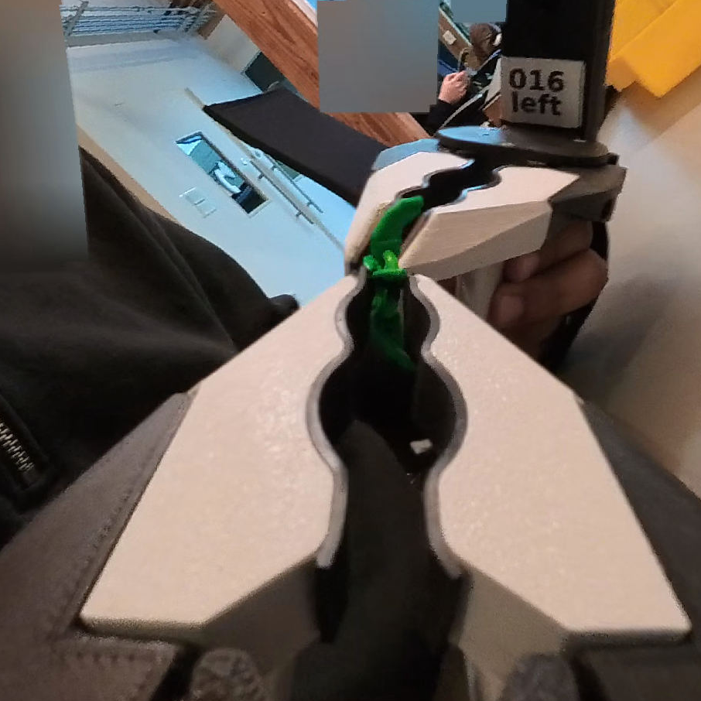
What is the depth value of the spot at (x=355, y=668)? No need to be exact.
about 0.21m
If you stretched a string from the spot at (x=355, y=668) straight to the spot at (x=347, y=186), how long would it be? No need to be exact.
about 1.11m
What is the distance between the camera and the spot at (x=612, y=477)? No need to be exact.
about 0.08m
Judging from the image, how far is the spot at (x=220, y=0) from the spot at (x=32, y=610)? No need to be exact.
about 2.16m
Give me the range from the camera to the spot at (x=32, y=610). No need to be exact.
about 0.07m
